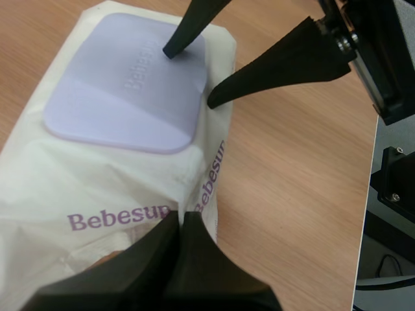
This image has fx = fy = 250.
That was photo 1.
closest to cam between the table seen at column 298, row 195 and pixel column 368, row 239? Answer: table seen at column 298, row 195
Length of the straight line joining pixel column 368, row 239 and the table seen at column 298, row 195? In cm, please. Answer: 110.9
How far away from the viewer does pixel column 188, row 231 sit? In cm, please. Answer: 10.1
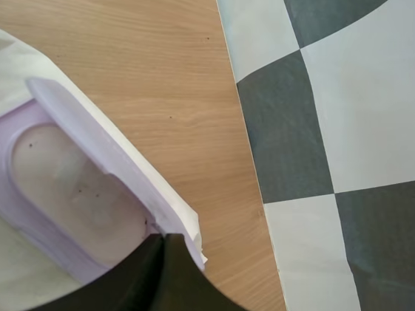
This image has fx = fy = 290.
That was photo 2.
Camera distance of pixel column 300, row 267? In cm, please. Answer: 31.2
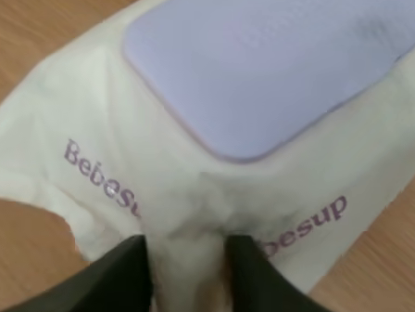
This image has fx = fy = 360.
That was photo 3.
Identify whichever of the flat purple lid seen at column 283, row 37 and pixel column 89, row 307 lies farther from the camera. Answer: flat purple lid seen at column 283, row 37
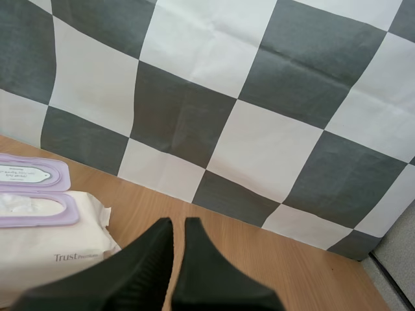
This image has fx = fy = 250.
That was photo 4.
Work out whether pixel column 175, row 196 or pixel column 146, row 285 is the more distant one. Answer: pixel column 175, row 196
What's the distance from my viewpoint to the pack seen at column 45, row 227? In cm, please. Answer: 24.9
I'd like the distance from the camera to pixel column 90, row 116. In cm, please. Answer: 45.7
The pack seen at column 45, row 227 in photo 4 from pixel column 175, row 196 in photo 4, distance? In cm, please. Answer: 27.7
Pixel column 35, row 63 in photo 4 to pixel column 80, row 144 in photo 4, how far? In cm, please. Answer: 15.4
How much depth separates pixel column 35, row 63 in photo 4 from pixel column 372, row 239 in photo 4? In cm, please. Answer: 9.5
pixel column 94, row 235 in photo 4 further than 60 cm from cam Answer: no
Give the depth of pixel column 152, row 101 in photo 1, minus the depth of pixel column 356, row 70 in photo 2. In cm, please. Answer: -12.9
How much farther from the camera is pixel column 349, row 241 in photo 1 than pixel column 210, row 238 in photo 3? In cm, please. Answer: 11.0
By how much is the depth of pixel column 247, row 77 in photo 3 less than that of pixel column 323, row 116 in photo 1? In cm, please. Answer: 18.0
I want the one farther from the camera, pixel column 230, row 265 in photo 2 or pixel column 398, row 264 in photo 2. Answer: pixel column 230, row 265 in photo 2
